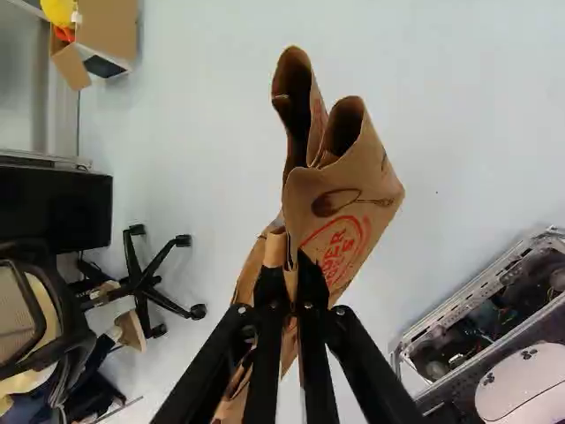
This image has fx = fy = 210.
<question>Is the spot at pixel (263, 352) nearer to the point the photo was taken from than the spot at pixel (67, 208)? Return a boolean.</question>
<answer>true</answer>
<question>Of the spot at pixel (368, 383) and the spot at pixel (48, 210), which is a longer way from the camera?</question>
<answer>spot at pixel (48, 210)</answer>
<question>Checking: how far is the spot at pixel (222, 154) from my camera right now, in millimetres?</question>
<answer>971</answer>
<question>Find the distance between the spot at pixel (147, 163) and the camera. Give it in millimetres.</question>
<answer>1190</answer>
